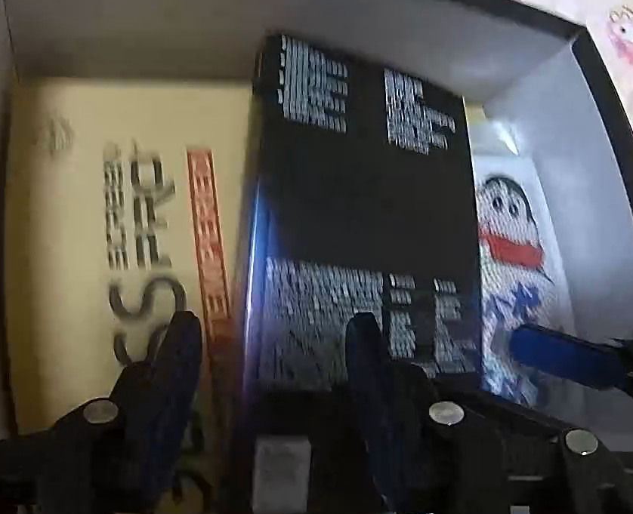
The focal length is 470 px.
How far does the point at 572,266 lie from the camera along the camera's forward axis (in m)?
0.251

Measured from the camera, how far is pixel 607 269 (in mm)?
230

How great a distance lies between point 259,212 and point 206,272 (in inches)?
1.49

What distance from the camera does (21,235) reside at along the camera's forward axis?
14.1 centimetres

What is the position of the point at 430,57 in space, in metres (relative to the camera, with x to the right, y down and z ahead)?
(0.063, -0.104, 0.227)

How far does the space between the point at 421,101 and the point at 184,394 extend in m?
0.153

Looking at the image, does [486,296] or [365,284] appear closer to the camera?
[365,284]

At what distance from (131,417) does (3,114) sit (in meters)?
0.129

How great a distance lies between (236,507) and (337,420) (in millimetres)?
42

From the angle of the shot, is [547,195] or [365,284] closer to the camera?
[365,284]

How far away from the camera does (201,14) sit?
0.161m

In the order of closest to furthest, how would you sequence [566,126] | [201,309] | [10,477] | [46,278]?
[10,477] < [46,278] < [201,309] < [566,126]

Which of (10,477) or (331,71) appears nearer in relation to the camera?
(10,477)

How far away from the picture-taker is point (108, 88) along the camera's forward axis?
17.0 cm

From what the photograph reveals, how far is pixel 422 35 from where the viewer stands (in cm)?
20.5

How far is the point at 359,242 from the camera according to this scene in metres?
0.159

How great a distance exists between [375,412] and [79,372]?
0.106 metres

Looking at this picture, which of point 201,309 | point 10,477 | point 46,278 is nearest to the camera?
point 10,477

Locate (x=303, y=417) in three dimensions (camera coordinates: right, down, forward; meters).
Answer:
(-0.003, 0.050, 0.138)

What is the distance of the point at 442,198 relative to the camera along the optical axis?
18.1 cm

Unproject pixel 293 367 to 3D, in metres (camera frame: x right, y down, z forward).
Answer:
(-0.007, 0.034, 0.140)

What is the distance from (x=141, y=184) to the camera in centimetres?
16.5

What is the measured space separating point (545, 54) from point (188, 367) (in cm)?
26.1
